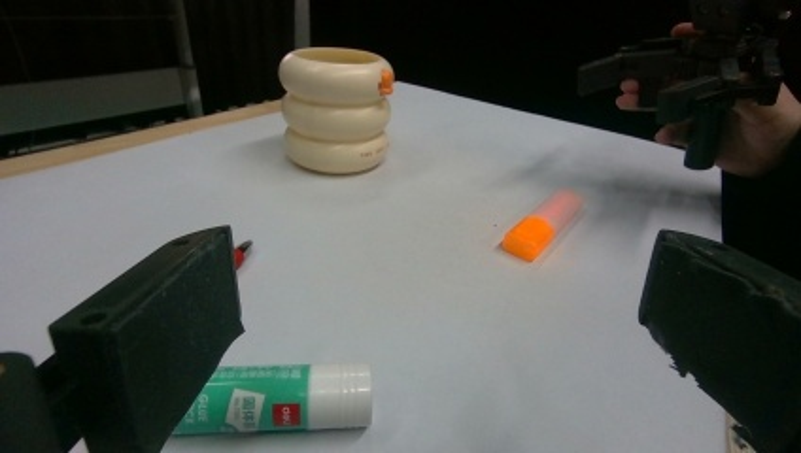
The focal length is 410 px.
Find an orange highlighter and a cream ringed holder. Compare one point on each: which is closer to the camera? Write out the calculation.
Orange highlighter: pixel (541, 227), depth ≈ 30.3 cm
Cream ringed holder: pixel (335, 108), depth ≈ 35.4 cm
Compare the depths: 30.3 < 35.4
Closer: orange highlighter
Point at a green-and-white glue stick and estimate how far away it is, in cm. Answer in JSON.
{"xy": [284, 399], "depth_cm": 15.9}
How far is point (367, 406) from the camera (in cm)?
16.5
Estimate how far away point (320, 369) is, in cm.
17.0
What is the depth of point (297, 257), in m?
0.274
